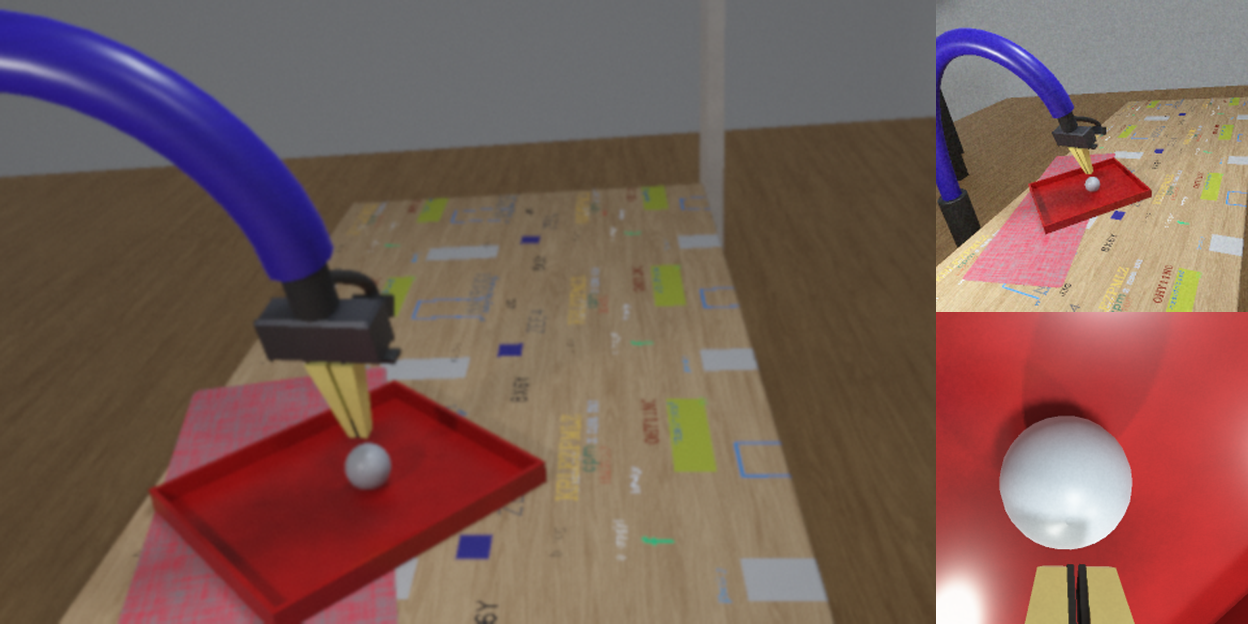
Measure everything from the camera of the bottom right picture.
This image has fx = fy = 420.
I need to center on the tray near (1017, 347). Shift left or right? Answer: left
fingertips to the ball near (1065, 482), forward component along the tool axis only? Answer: approx. 0.9 in
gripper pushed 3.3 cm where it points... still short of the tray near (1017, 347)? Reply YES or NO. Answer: YES
